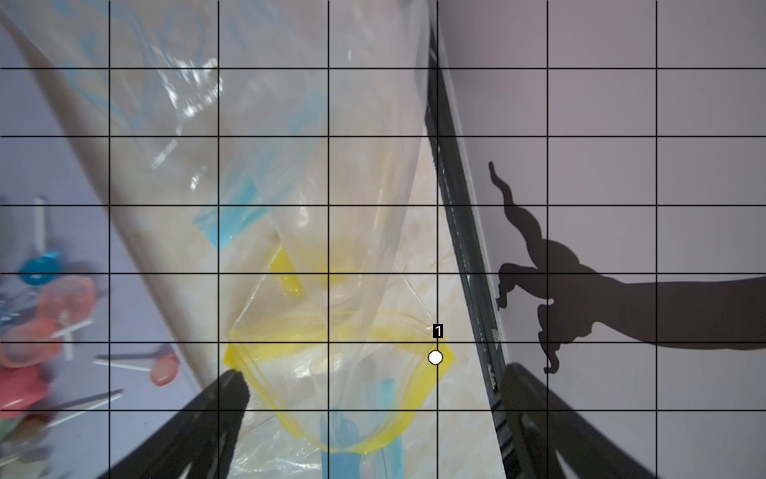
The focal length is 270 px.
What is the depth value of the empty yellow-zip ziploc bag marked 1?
0.272 m.
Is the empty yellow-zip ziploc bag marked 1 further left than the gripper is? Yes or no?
No.
